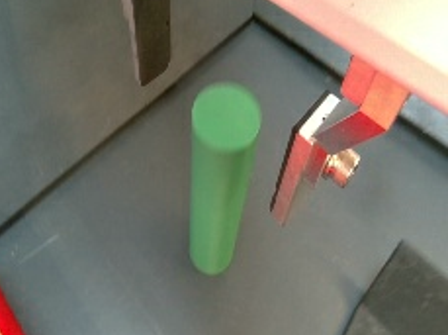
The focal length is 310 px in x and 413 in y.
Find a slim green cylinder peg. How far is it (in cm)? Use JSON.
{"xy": [225, 118], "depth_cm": 14.2}
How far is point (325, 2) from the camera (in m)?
0.068
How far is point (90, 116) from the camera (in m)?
0.251
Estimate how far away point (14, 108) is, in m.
0.221
